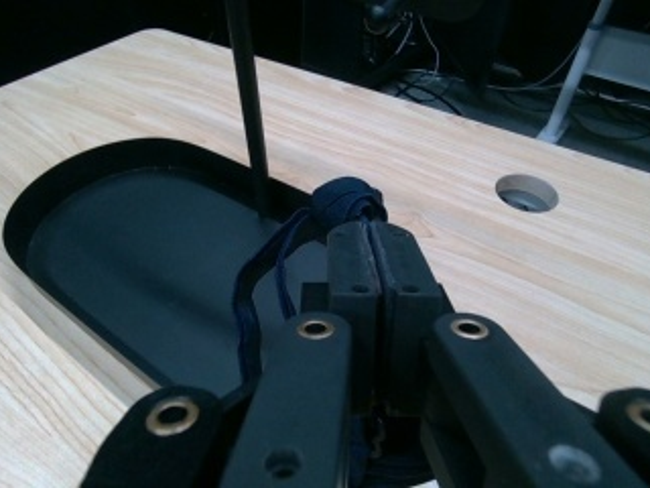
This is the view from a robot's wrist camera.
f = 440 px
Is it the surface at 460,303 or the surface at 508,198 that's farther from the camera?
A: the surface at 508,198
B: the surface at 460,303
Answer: A
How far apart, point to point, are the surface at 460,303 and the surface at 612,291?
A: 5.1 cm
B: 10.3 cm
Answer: B
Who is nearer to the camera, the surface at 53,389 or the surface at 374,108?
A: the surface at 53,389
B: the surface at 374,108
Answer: A
